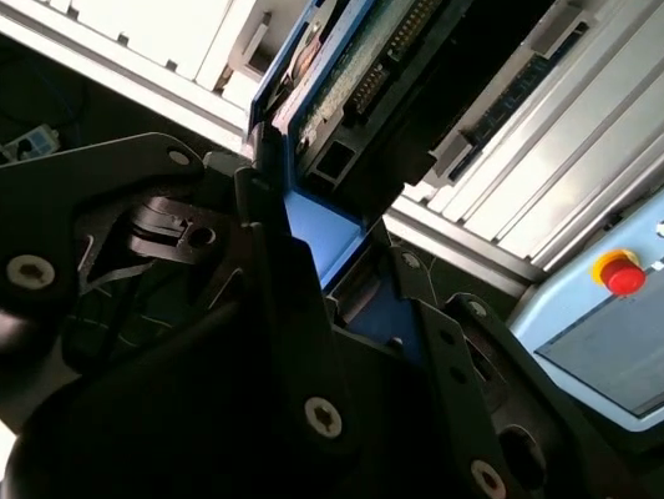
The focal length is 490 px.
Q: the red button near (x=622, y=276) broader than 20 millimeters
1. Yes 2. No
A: 1. Yes
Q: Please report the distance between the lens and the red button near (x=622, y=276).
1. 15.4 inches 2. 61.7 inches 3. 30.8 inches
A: 1. 15.4 inches
